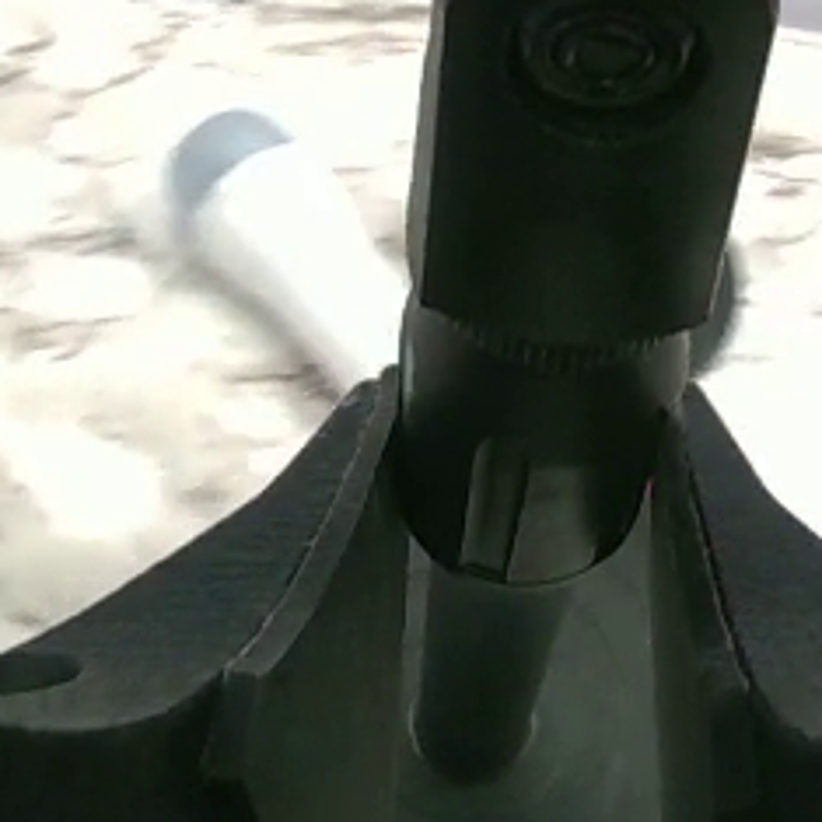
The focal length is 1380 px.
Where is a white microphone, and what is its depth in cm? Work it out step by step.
Position in the image: (271, 225)
Endpoints: (243, 299), (342, 190)
Size in the image = sqrt((342 - 243)^2 + (299 - 190)^2) = 147 px
Actual size ≈ 4.4 cm
Distance from the camera = focal length * actual size / size in the image = 1380 * 4.4 / 147 = 41.3 cm
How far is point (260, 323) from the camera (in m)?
0.43
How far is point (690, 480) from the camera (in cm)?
11.1
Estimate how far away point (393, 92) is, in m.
0.53
